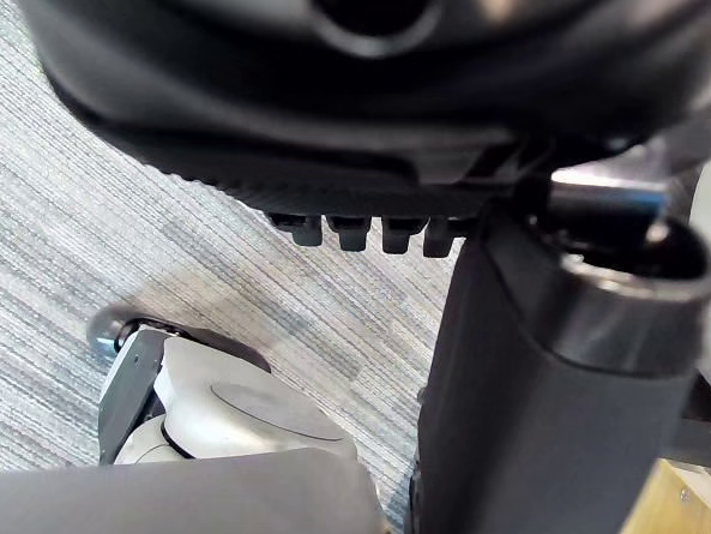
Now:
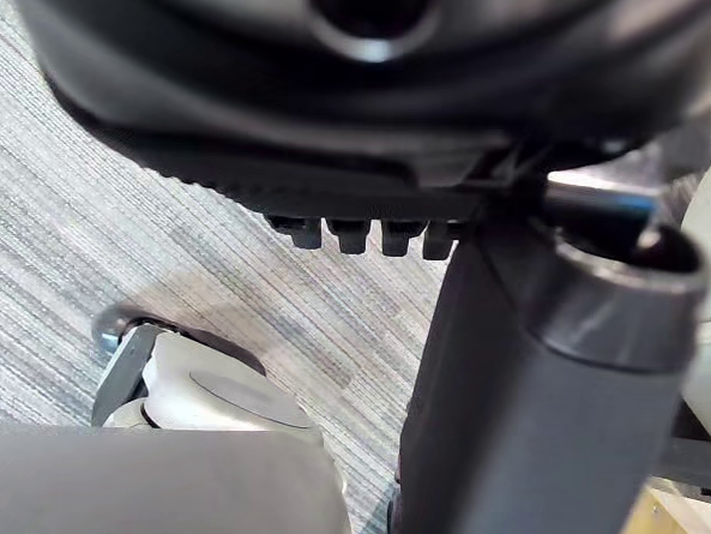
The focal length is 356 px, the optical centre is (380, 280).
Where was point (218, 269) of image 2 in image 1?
[215, 264]
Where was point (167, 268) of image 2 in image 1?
[161, 265]
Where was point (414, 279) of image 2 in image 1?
[419, 264]
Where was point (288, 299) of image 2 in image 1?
[289, 292]
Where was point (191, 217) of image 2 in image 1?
[182, 211]
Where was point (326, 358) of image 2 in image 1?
[332, 350]
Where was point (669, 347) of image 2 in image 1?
on the gripper
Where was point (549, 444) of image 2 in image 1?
moved
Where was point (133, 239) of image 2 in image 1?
[123, 237]
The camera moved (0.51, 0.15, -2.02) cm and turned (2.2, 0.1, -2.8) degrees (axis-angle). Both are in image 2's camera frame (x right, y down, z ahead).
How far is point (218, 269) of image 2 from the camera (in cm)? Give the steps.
In image 1: (215, 264)
Lens distortion: small
Corrected for the turn = (215, 264) rotated by (-2.2, -0.1, 2.8) degrees = (215, 270)
Shift in x = 215 - 218 = -3 px, too small to triangulate
Estimated depth ~ 45.5 cm
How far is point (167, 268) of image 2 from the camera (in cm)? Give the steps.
In image 1: (161, 265)
Lens distortion: small
Corrected for the turn = (161, 265) rotated by (-2.2, -0.1, 2.8) degrees = (161, 268)
Shift in x = 161 - 167 = -6 px, too small to triangulate
Estimated depth ~ 43.5 cm
